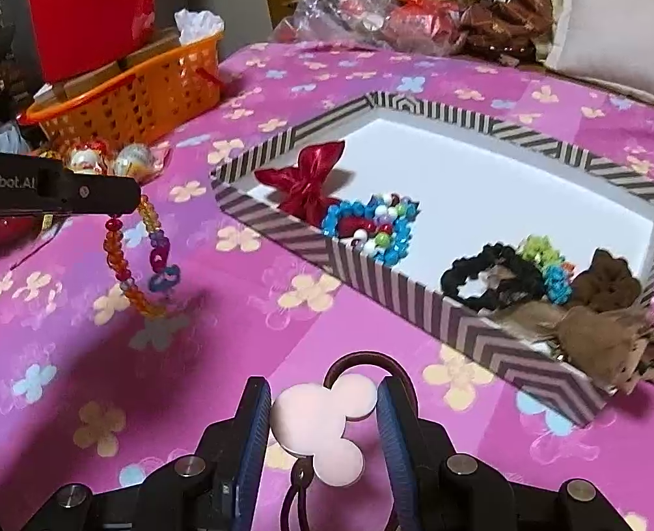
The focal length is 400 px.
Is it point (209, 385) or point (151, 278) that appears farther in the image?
point (151, 278)

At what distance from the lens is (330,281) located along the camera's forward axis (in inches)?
10.39

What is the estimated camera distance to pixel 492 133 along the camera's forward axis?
1.150ft

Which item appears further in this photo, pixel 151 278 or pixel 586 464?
pixel 151 278

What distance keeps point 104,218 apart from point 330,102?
1.093 ft

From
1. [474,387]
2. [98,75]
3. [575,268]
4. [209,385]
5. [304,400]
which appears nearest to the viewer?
[304,400]

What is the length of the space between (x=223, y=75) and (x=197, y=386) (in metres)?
0.63

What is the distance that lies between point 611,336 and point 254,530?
7.09 inches

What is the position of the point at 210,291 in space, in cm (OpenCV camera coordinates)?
(-8.1, 1.8, 27.2)

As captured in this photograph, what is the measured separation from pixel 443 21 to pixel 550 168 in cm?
67.2

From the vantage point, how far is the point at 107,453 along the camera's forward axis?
184 mm

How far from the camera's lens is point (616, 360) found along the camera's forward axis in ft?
0.44

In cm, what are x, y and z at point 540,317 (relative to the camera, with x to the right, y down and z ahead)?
(11.5, 2.7, 19.4)

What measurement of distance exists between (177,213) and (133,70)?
243 mm

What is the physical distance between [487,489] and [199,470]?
0.06 metres

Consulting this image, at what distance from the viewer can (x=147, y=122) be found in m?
0.51

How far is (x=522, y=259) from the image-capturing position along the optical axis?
225mm

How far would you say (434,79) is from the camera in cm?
54.5

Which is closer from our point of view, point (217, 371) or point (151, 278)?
point (217, 371)

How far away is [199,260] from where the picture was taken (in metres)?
0.30

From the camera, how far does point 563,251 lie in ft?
0.83

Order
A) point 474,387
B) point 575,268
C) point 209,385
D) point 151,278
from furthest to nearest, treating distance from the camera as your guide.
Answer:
point 151,278, point 575,268, point 209,385, point 474,387

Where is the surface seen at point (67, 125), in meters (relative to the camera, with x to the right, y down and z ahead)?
(-0.334, -0.187, 0.420)
